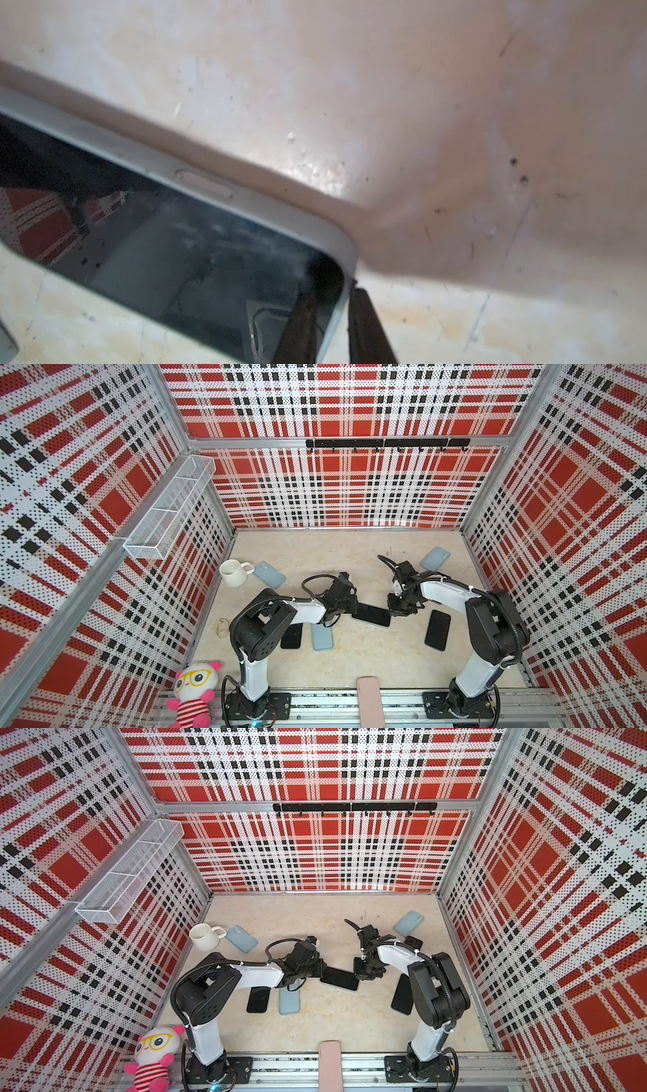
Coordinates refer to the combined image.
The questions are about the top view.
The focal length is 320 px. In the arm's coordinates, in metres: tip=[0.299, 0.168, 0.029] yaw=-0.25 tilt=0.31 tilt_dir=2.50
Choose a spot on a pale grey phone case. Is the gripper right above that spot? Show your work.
Pale grey phone case: at (147, 161)
Spot straight below the gripper: (332, 303)
Gap right in the image ≈ -0.061 m
Gap up in the image ≈ 0.038 m
Image right, in the arm's axes = (cos(yaw), sin(yaw)) = (cos(-0.25), sin(-0.25)) = (0.969, -0.247)
Image up, in the arm's axes = (-sin(yaw), cos(yaw)) = (0.247, 0.969)
Move = gap right · image right + gap up · image up = -0.061 · (0.969, -0.247) + 0.038 · (0.247, 0.969) = (-0.050, 0.052) m
Goal = tip + move = (0.299, 0.168) + (-0.050, 0.052) = (0.249, 0.220) m
Distance to move = √((-0.050)² + 0.052²) = 0.072 m
Lined up (within 0.02 m)? 0.072 ≥ 0.02, so no
